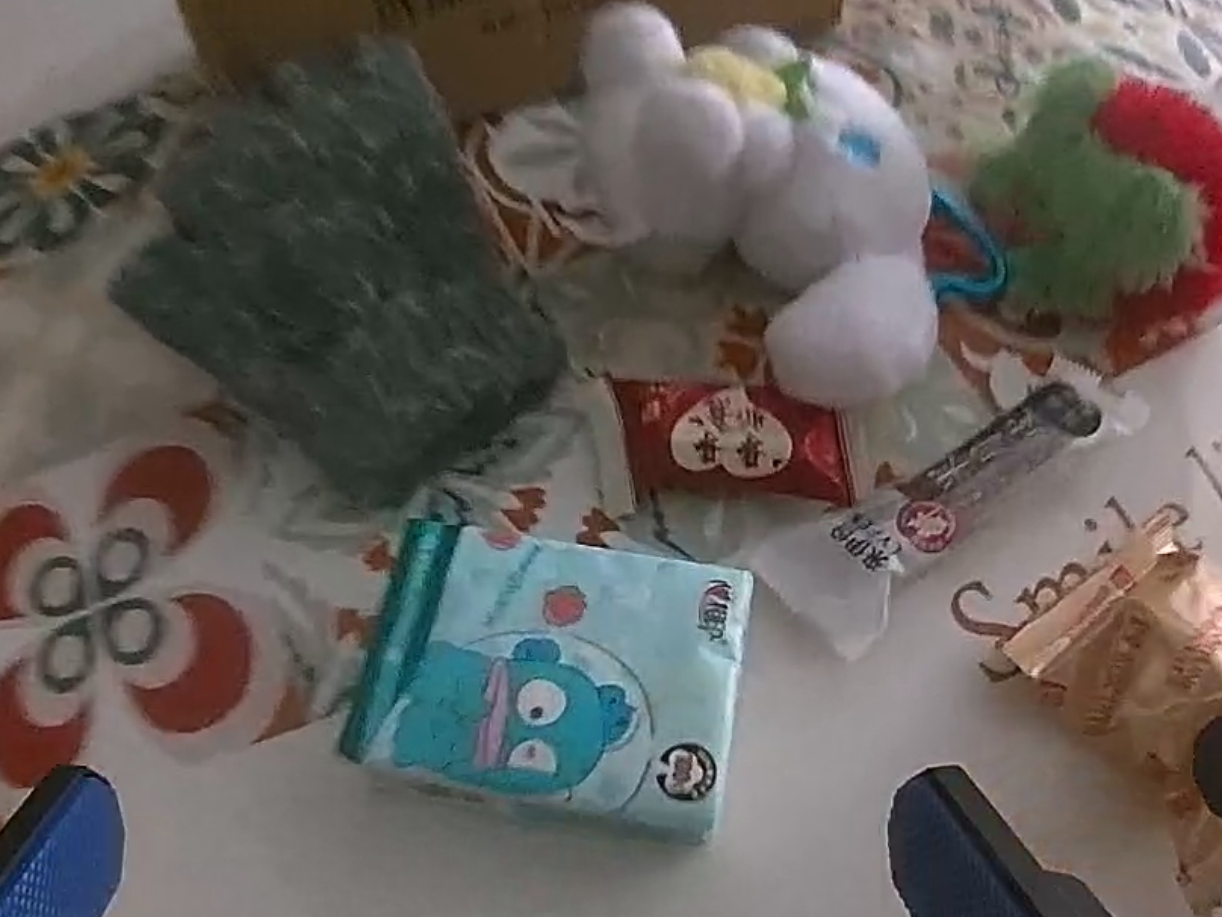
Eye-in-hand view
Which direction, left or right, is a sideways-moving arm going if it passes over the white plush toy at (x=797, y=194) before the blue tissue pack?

left

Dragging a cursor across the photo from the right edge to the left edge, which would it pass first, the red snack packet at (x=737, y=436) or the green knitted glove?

the red snack packet

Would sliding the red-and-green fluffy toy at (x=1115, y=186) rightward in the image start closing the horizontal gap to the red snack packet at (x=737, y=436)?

no

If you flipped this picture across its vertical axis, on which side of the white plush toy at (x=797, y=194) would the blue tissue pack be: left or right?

right

